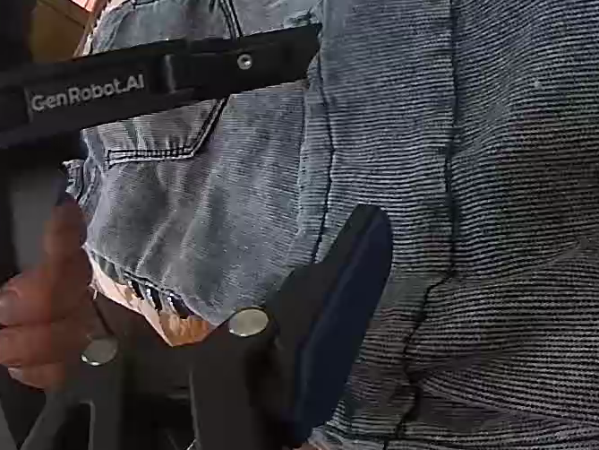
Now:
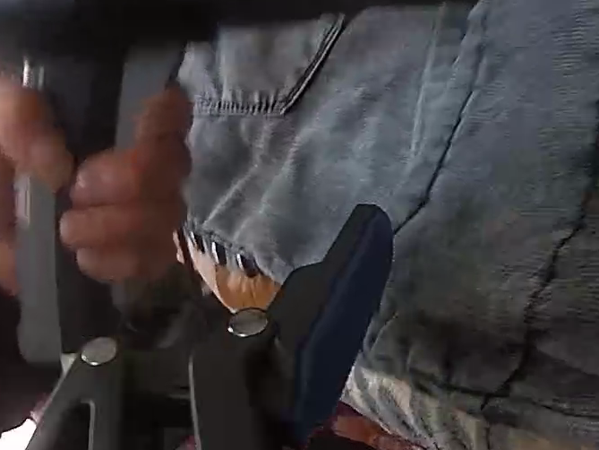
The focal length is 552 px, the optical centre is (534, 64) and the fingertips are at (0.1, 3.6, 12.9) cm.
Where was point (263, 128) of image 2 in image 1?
[177, 172]
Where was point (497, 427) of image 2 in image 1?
out of view
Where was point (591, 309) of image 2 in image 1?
[463, 344]
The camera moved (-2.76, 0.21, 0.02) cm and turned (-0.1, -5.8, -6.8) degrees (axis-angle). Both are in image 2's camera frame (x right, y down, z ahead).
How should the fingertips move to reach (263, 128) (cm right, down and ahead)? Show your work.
In image 1: (177, 172)
Lens distortion: too large to triangulate
Depth ≈ 26.8 cm
Right of the camera ≈ -14.5 cm
Down from the camera ≈ 3.4 cm
Offset = (right, down, depth) - fingertips = (-14.5, 3.4, 26.8) - (0.1, 3.6, 12.9) = (-14.6, -0.2, 13.9) cm
Between the fingers? no
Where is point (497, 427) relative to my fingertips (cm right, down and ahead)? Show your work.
In image 1: out of view, so can't triangulate
Depth ≈ 15.2 cm
Right of the camera ≈ -1.2 cm
Down from the camera ≈ 11.9 cm
Offset = (right, down, depth) - fingertips = (-1.2, 11.9, 15.2) - (0.1, 3.6, 12.9) = (-1.3, 8.3, 2.3) cm
Between the fingers? no
